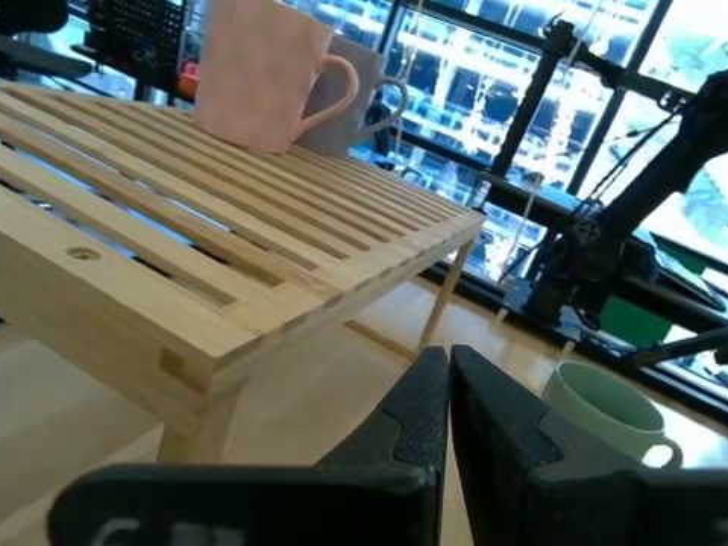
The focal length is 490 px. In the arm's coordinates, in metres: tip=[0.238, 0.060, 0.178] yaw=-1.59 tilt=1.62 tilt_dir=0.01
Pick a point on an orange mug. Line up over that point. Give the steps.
Orange mug: pixel (264, 61)
Going straight down, the gripper lands at: (406, 443)
Error right in the picture ≈ -0.130 m
Error up in the picture ≈ 0.253 m
Picture right, in the arm's axes = (cos(yaw), sin(yaw)) = (cos(-1.59), sin(-1.59)) = (-0.019, -1.000)
Picture up, in the arm's axes = (-sin(yaw), cos(yaw)) = (1.000, -0.019)
Move = error right · picture right + error up · picture up = -0.130 · (-0.019, -1.000) + 0.253 · (1.000, -0.019) = (0.255, 0.125) m
Target = tip + move = (0.238, 0.060) + (0.255, 0.125) = (0.493, 0.185) m
Distance to move = √(0.255² + 0.125²) = 0.284 m
Lined up to begin with (within 0.02 m)? 0.284 ≥ 0.02, so no
